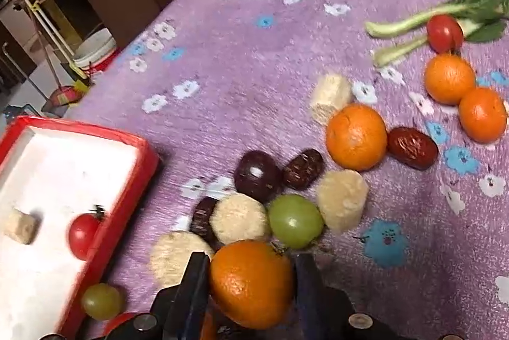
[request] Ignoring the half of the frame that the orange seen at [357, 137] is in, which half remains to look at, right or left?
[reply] Left
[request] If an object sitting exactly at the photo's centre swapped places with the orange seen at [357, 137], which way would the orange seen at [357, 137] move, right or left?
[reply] Left
